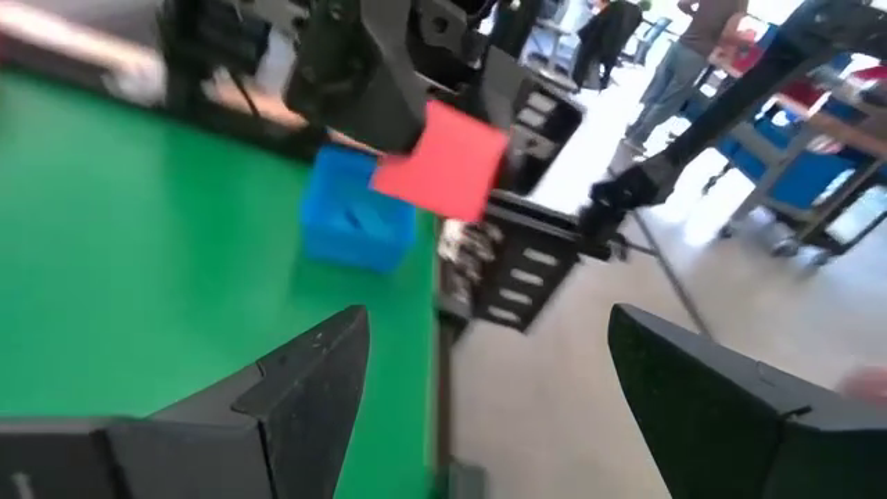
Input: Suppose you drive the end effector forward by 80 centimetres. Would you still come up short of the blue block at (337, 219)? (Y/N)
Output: N.
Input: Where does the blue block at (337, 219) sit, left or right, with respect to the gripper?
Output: Left.
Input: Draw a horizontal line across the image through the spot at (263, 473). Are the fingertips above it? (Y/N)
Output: Y.
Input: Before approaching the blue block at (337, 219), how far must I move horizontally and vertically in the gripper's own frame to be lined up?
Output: Left: 12.2 centimetres / down: 6.7 centimetres.
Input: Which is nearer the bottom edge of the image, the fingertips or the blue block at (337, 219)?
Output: The fingertips.
